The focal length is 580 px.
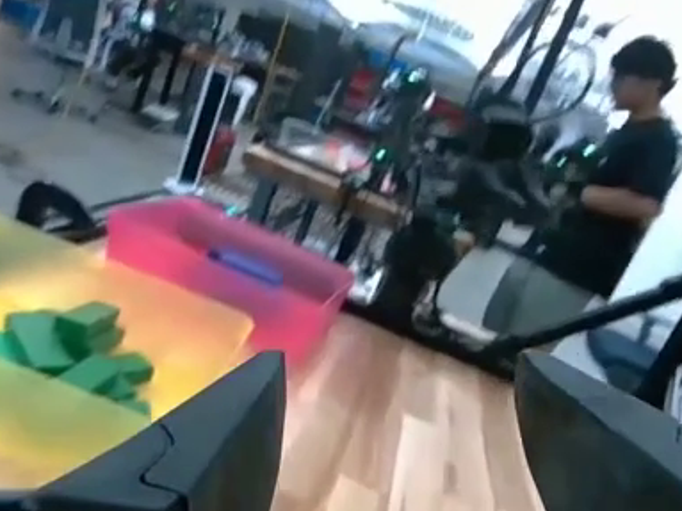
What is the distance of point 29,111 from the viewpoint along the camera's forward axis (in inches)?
178.15

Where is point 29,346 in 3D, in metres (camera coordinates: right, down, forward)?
(-0.216, 0.063, 0.401)

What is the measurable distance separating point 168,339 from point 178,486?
0.464 meters

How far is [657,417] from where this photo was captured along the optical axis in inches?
2.99

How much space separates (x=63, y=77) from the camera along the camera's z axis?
4933mm

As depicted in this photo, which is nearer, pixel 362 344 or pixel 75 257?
pixel 75 257

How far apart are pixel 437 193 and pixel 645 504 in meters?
0.531

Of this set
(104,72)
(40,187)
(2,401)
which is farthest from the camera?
(104,72)

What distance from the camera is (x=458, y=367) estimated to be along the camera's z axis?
2.420 feet

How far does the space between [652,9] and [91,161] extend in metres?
3.678

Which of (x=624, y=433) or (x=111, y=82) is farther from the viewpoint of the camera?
(x=111, y=82)

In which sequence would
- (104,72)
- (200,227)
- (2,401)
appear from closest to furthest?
(2,401), (200,227), (104,72)

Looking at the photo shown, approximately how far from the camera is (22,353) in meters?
0.397

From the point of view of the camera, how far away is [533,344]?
0.739m

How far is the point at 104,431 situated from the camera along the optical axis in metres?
0.328

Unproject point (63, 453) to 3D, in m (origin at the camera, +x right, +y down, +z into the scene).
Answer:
(-0.165, 0.117, 0.339)

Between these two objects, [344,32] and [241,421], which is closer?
[241,421]

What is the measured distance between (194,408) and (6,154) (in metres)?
4.076

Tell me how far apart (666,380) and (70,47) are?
16.954 feet

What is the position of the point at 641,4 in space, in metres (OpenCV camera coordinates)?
(1.821, -1.517, 3.484)

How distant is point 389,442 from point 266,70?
4.474 m

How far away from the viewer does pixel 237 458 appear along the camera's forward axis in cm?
7.4

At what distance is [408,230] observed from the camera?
29.52 inches
